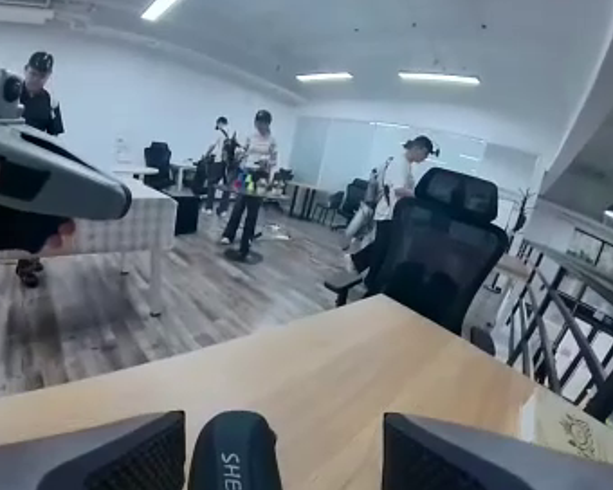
**Question:** Along the viewing direction, how far away is the spot at (251, 366) in cm?
**Answer:** 32cm

**Question:** Tell me which of the spot at (231, 256) and the spot at (312, 35) is more distant from the lens.
**Answer:** the spot at (312, 35)

**Question:** Estimate depth: the spot at (419, 112). Report lengths in cm.
**Answer:** 479cm

**Question:** Okay, the spot at (356, 116) versus the spot at (132, 58): which one's closer to the camera?
**Answer:** the spot at (132, 58)

**Question:** What is the distance between the camera and the spot at (521, 197) in cm?
**Answer:** 399cm

